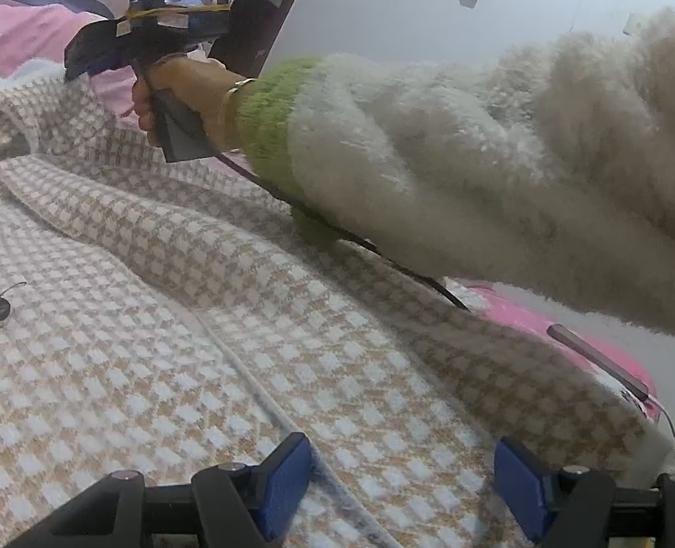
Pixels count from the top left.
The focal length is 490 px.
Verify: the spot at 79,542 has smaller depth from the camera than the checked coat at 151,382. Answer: Yes.
